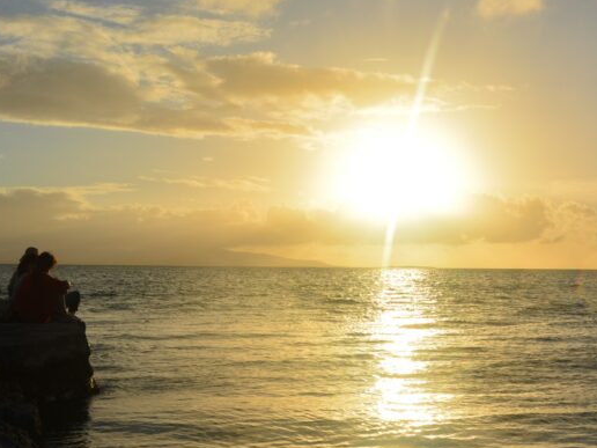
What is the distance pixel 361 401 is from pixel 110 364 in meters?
8.15

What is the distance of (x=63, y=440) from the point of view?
11.8 meters

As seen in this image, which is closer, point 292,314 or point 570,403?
point 570,403

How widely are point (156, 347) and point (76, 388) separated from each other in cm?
1037

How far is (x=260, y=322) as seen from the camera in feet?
122

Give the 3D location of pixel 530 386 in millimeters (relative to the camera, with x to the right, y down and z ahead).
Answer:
(5736, 4046, 19650)

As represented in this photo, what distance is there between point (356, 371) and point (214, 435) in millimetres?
9087

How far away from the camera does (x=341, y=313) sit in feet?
163

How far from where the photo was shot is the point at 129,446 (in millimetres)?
11587

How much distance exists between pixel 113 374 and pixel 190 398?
13.9 ft

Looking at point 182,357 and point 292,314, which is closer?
point 182,357

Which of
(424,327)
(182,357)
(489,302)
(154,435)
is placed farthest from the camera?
(489,302)

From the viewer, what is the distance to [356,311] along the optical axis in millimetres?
52199

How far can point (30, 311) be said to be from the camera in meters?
14.8

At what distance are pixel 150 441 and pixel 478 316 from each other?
39.3 meters

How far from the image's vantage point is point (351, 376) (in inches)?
778

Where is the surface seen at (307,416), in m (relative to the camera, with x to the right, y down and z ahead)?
(0.12, 3.63, 14.25)

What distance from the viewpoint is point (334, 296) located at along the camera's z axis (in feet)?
253

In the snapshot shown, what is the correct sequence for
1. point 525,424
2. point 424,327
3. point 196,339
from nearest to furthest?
1. point 525,424
2. point 196,339
3. point 424,327

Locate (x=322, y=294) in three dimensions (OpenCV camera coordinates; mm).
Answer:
(2368, 7694, 81538)

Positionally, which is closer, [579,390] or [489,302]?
[579,390]

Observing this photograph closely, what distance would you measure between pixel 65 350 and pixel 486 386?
1076 cm

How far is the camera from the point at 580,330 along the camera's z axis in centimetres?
3820
